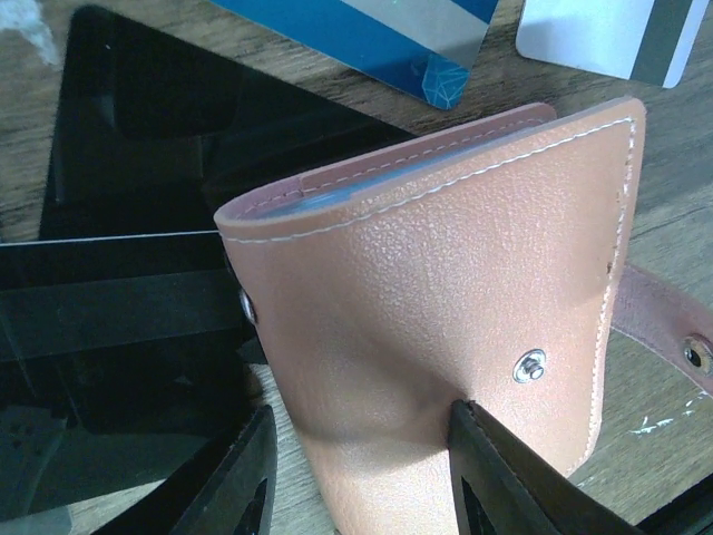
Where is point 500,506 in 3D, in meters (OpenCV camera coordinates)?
(0.021, 0.035, 0.064)

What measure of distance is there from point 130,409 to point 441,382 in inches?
2.38

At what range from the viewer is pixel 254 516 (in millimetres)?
81

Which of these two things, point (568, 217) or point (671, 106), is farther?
point (671, 106)

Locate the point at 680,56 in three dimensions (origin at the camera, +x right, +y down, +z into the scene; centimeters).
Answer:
(7.8, -5.3, 10.6)

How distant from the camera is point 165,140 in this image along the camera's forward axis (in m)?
0.069

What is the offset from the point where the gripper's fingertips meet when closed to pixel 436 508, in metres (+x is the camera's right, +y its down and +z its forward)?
(0.018, 0.023, 0.010)

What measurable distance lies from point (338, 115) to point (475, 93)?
3.0cm

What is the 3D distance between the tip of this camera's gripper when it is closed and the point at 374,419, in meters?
0.014

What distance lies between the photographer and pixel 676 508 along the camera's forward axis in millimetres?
247

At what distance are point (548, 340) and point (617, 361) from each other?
7.5cm

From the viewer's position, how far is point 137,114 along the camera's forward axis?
66mm

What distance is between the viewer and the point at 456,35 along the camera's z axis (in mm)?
80

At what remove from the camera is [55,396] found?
0.076 meters

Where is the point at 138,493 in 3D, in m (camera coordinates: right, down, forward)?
(-0.047, 0.047, 0.092)

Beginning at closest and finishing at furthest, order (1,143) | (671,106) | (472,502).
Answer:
1. (1,143)
2. (472,502)
3. (671,106)

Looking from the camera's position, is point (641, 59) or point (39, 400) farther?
point (641, 59)

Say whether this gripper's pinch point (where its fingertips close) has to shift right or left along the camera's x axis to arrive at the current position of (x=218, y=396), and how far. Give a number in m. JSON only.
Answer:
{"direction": "left", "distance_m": 0.030}

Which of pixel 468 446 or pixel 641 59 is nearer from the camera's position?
pixel 468 446

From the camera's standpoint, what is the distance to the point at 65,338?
73 millimetres

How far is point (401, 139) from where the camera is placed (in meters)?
0.085

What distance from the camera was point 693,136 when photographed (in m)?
0.120

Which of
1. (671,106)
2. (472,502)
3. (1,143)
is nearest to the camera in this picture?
(1,143)

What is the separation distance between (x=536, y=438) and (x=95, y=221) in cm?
11.0

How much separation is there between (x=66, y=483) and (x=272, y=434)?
4.0 cm

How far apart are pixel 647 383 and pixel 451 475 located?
0.115m

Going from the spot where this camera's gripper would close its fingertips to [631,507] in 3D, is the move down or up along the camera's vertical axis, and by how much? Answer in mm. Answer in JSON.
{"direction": "down", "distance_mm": 80}
